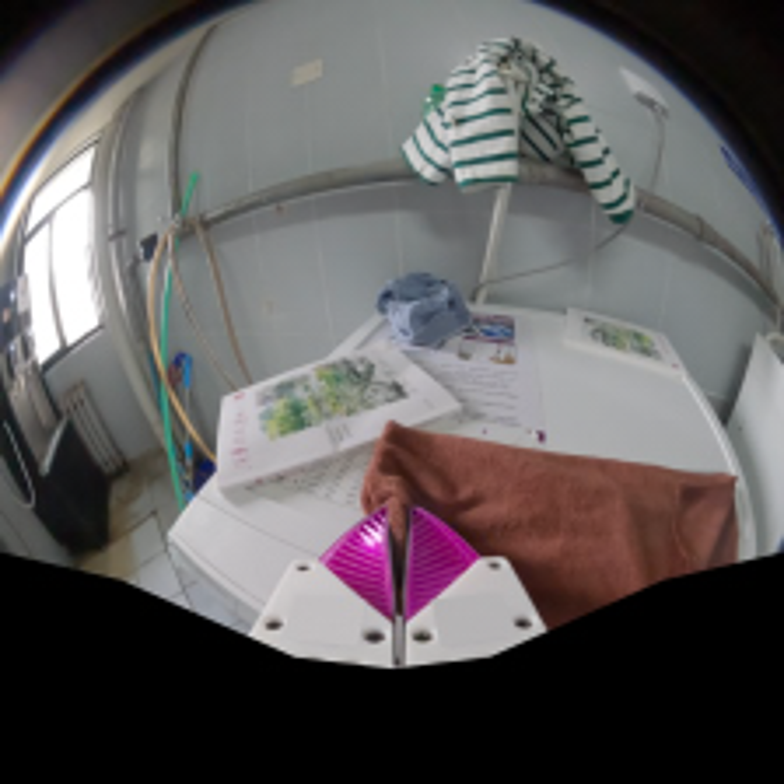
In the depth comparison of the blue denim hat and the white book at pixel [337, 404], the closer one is the white book.
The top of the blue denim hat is 5cm above the tabletop.
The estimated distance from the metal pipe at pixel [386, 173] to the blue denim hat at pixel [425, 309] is 27cm.
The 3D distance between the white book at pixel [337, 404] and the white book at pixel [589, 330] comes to 43cm.
